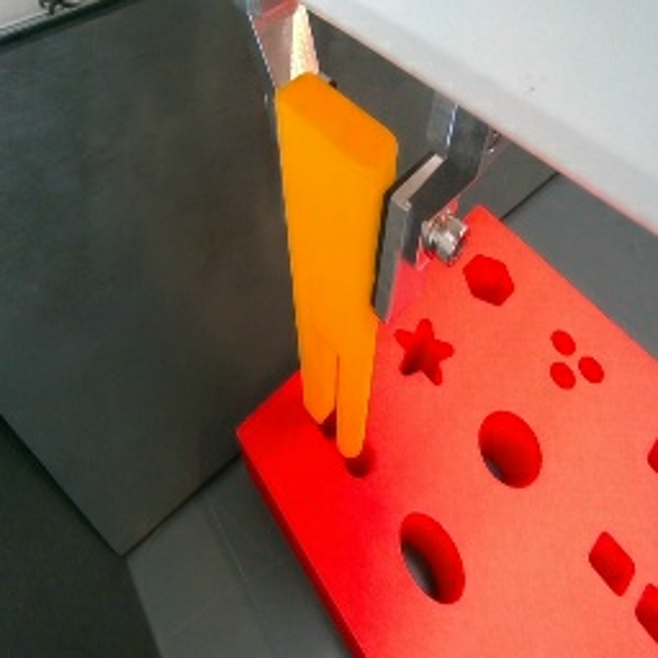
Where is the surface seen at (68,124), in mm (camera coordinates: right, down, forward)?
(-130, -80, 204)

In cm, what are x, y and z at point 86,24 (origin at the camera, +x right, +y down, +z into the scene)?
(-11.9, -11.7, 20.2)

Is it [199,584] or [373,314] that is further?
[199,584]

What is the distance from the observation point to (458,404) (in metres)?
0.242

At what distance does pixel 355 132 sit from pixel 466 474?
0.169 m

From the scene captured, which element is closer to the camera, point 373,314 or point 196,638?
point 373,314

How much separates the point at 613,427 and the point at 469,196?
179 mm

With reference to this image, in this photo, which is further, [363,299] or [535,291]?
[535,291]

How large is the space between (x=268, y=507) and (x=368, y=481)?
0.076 m

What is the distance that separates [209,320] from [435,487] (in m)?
0.154

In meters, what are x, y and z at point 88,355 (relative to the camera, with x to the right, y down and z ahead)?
(-0.130, 0.010, 0.223)

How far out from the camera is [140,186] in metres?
0.224

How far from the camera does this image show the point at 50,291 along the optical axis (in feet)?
0.687

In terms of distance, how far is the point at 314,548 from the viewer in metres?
0.205

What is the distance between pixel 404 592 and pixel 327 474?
2.31 inches

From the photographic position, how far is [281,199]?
0.267 metres

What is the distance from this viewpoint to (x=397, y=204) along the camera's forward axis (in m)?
0.102

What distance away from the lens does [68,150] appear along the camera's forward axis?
0.674 feet

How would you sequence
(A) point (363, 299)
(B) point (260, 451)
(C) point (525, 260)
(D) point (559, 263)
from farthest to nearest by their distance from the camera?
1. (D) point (559, 263)
2. (C) point (525, 260)
3. (B) point (260, 451)
4. (A) point (363, 299)

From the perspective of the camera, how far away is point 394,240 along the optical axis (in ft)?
0.355

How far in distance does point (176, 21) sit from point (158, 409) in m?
0.168

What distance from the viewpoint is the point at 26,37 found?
194 mm

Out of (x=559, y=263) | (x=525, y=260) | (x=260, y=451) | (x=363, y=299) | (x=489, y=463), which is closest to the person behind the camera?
(x=363, y=299)
